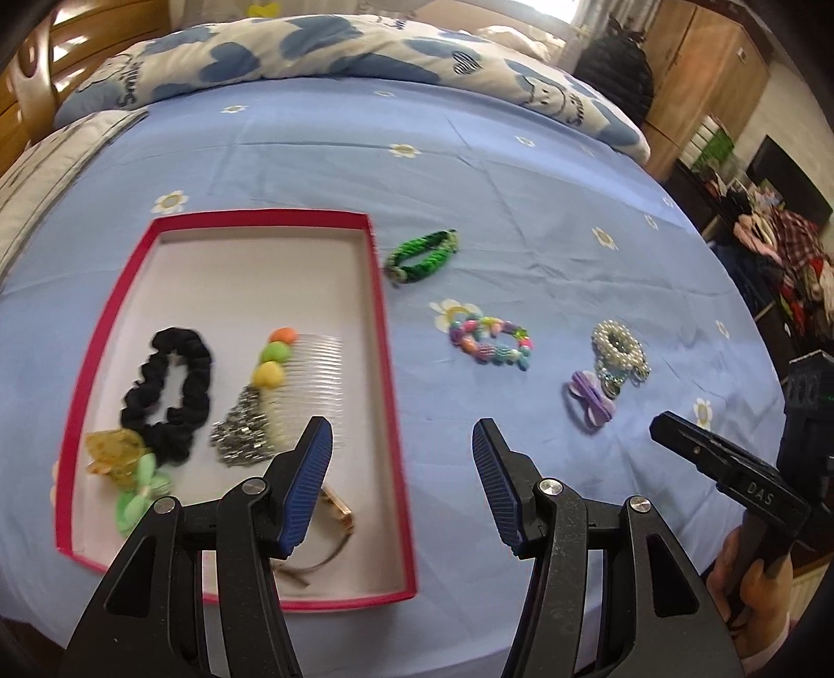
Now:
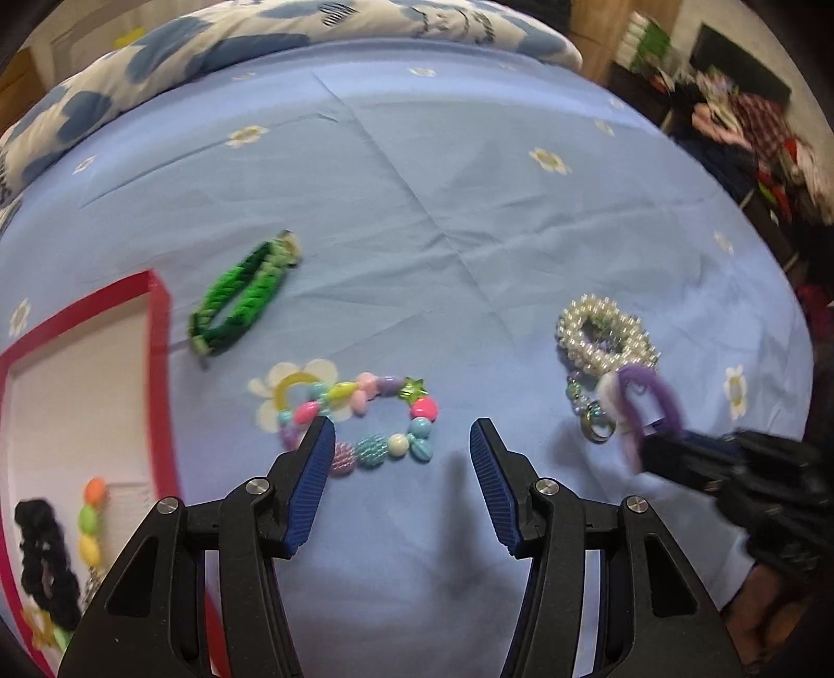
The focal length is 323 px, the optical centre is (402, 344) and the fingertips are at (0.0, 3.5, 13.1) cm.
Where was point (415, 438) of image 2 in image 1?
[522, 354]
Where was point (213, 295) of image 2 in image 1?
[405, 249]
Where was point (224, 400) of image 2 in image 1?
[412, 308]
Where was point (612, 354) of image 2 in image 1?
[622, 353]
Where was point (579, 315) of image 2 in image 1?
[607, 328]
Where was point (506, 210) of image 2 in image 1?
[573, 262]
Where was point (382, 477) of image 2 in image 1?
[502, 370]
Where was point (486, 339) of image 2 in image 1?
[556, 324]
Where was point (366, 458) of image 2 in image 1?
[497, 356]
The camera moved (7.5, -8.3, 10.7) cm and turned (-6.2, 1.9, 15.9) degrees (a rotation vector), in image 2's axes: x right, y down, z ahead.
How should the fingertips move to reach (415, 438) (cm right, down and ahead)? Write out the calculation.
Match in image 1: (522, 354)
Lens distortion: small
Corrected for the turn = (522, 354) rotated by (6.2, -1.9, -15.9) degrees = (504, 288)
Shift in y = 288 - 438 = -150 px
Pixels from centre = 288 - 344 = -56 px
Depth = (focal length × move down - pixels from centre × move ahead) / shift = (323 × (-8.3) - (-56) × 10.7) / (-150) = (-2680.9 - (-599.2)) / (-150) = -2081.7 / (-150) = 13.9 cm
Right of the camera ≈ 0.6 cm
Down from the camera ≈ 4.2 cm
From the fingertips = (right, down, depth) - fingertips = (0.6, 4.2, 13.9) - (0.0, 3.5, 13.1) = (0.6, 0.7, 0.8) cm
If I closed now, would that point be between the fingertips? maybe
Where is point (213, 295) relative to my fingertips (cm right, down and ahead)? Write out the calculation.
Match in image 1: (405, 249)
Lens distortion: too large to triangulate
Depth ≈ 16.0 cm
Right of the camera ≈ -10.8 cm
Down from the camera ≈ -2.7 cm
From the fingertips = (right, down, depth) - fingertips = (-10.8, -2.7, 16.0) - (0.0, 3.5, 13.1) = (-10.8, -6.2, 2.9) cm
If I closed now, would that point be between the fingertips? no
